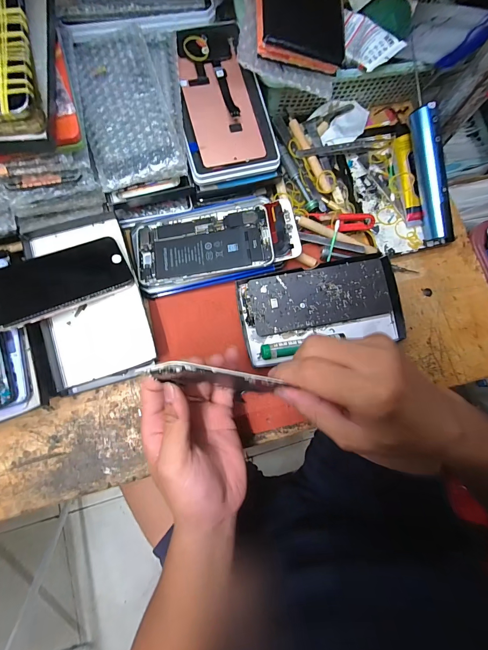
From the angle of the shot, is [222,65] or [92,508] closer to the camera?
[222,65]

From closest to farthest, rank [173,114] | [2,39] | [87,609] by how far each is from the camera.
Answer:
[2,39], [173,114], [87,609]

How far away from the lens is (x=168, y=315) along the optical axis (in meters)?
0.353

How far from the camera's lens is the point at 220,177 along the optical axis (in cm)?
34.0

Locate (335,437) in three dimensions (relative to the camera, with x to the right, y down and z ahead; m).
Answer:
(0.068, 0.084, 0.225)

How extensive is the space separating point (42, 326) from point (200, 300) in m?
0.166

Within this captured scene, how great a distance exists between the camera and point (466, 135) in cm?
54.9

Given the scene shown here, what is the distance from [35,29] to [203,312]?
28.0cm

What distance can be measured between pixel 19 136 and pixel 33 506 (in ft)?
1.132

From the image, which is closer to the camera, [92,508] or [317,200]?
[317,200]

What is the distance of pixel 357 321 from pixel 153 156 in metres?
0.283

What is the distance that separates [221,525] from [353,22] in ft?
1.760

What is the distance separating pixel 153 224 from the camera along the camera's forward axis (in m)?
0.363

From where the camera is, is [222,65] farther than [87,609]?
No

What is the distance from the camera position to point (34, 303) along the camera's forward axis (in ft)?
0.989

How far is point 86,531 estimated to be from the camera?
2.949 feet

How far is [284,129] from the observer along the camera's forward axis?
38.1cm

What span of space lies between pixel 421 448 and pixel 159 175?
334 millimetres

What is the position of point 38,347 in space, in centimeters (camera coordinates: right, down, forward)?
(-20.5, 2.2, 30.3)

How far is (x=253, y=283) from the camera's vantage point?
350mm

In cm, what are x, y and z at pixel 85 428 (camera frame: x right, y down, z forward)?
(-17.0, 11.1, 32.6)

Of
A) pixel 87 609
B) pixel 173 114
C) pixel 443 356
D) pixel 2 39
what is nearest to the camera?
pixel 2 39

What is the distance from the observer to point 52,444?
1.053ft
